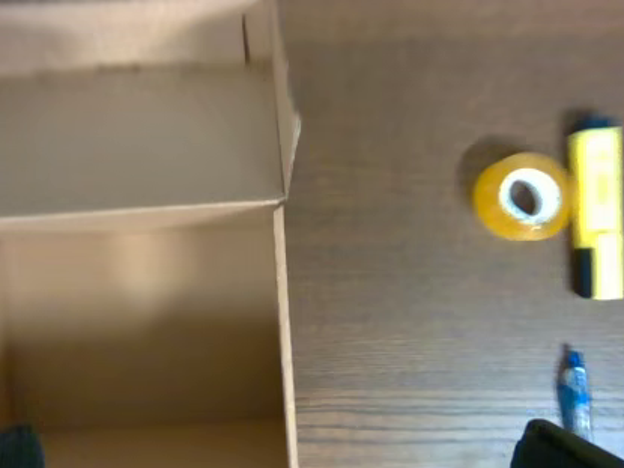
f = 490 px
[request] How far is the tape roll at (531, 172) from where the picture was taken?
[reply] 30.2 cm
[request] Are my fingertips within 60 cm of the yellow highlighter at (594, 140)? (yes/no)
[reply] yes
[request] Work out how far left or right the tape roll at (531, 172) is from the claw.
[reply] 15.2 cm right
